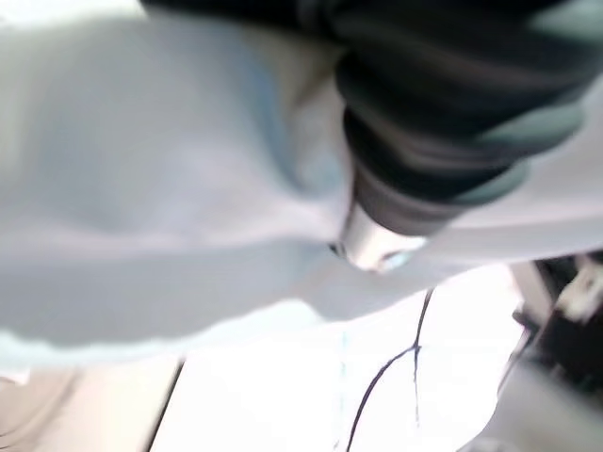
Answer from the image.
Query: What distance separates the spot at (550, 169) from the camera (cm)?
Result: 9.9 centimetres.
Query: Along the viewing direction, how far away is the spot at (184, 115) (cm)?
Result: 7.4 centimetres.
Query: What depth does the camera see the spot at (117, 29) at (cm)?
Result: 6.6 centimetres.
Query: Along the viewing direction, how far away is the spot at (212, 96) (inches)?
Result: 2.9 inches.
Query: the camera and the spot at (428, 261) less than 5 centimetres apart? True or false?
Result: False.
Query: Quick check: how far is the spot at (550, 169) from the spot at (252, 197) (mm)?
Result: 100 millimetres.
